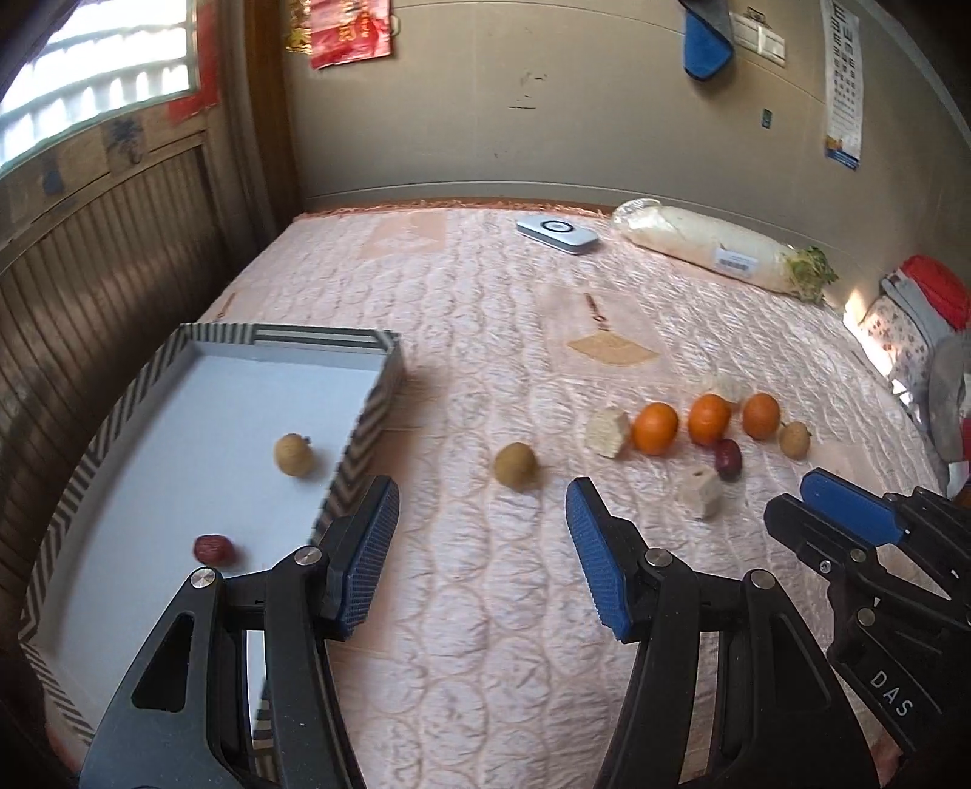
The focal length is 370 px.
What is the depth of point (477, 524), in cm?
18.6
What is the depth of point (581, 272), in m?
0.38
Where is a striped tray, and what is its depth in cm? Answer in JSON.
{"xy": [358, 437], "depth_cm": 18.5}
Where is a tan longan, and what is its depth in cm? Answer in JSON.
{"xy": [515, 465], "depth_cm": 19.0}
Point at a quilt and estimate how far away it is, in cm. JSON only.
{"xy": [485, 607], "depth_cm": 15.6}
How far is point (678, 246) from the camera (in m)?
0.39
